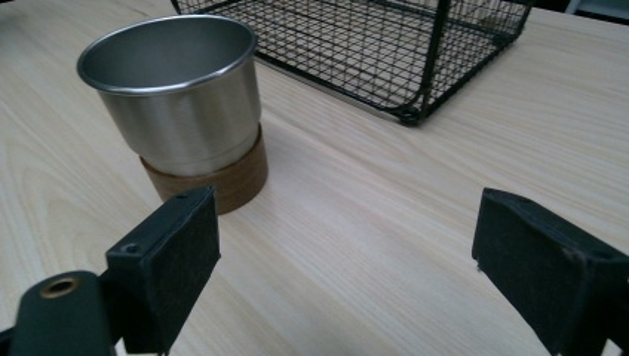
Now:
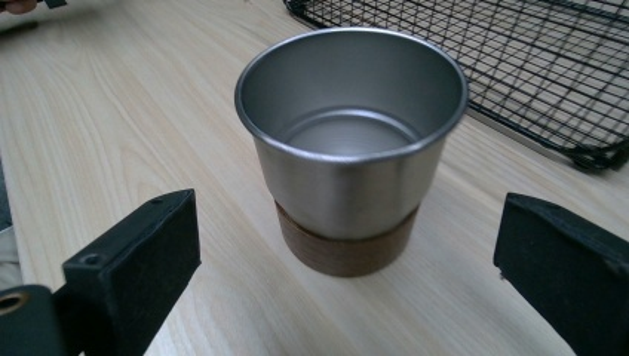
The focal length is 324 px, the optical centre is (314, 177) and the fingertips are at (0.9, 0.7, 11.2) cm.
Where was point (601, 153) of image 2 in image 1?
[409, 108]
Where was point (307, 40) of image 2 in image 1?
[145, 28]
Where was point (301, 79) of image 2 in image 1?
[148, 60]
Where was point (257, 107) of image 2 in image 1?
[106, 79]
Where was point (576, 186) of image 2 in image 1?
[398, 135]
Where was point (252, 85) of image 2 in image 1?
[98, 61]
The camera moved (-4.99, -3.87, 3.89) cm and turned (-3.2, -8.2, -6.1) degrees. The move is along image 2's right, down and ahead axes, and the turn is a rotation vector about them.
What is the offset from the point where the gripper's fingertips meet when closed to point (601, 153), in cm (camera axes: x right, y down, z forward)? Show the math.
Same point in image 1: (409, 108)
Lens distortion: small
Without the rotation = (409, 108) rotated by (3.2, 8.2, 6.1) degrees = (472, 98)
Parallax in x = 472 - 601 = -129 px
Pixels from centre = 472 - 314 = 158 px
Depth = (focal length · move right - pixels from centre · move ahead) / parallax = (324 · (-4.99) - 158 · 3.89) / (-129) = (-1616.76 - 614.62) / (-129) = -2231.38 / (-129) = 17.3 cm
Right of the camera ≈ 15.5 cm
Down from the camera ≈ -1.3 cm
Offset = (right, down, depth) - fingertips = (15.5, -1.3, 17.3) - (0.9, 0.7, 11.2) = (14.6, -2.0, 6.1) cm
Between the fingers? no
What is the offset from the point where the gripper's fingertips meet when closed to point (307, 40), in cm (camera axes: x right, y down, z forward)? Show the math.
Same point in image 1: (145, 28)
Lens distortion: small
Without the rotation = (145, 28) rotated by (3.2, 8.2, 6.1) degrees = (213, 1)
Parallax in x = 213 - 307 = -94 px
Pixels from centre = 213 - 314 = -101 px
Depth = (focal length · move right - pixels from centre · move ahead) / parallax = (324 · (-4.99) - (-101) · 3.89) / (-94) = (-1616.76 - (-392.89)) / (-94) = -1223.87 / (-94) = 13.0 cm
Right of the camera = (x - centre x) · depth / focal length = (307 - 314) · 13.0 / 324 = -0.3 cm
Down from the camera = (y - centre y) · depth / focal length = (40 - 177) · 13.0 / 324 = -5.5 cm
Offset = (right, down, depth) - fingertips = (-0.3, -5.5, 13.0) - (0.9, 0.7, 11.2) = (-1.2, -6.2, 1.8) cm
Between the fingers? no
